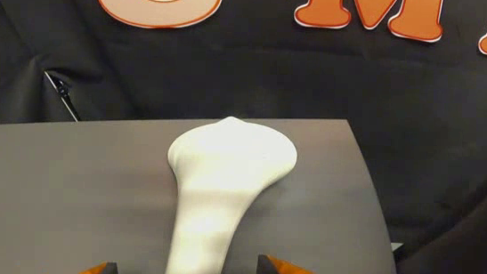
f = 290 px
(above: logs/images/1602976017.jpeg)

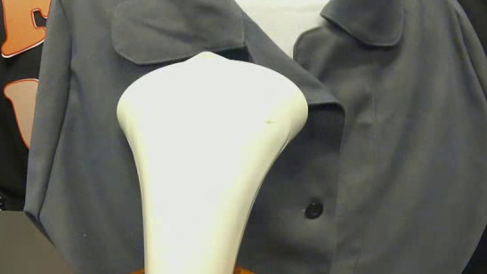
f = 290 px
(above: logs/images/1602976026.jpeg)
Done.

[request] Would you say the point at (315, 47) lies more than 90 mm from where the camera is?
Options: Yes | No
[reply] Yes
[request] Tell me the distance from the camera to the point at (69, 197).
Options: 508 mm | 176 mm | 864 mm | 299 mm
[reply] 176 mm
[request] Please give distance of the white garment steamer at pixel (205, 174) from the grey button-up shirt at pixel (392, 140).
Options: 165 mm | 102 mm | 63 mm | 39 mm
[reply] 165 mm
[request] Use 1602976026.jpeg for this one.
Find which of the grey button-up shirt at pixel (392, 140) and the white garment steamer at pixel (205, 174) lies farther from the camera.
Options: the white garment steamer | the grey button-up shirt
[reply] the grey button-up shirt
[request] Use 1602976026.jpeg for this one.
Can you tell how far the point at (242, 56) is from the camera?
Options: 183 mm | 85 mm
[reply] 183 mm
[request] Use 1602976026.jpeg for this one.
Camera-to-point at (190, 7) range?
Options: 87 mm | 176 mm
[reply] 176 mm
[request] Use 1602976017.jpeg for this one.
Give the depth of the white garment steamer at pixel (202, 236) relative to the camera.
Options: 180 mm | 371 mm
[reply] 180 mm
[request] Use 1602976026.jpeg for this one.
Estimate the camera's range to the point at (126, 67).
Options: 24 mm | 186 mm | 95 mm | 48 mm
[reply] 186 mm
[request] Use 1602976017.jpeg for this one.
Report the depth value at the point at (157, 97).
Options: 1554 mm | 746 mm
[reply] 746 mm
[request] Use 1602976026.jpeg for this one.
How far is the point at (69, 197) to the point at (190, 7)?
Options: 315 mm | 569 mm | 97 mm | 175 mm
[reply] 175 mm
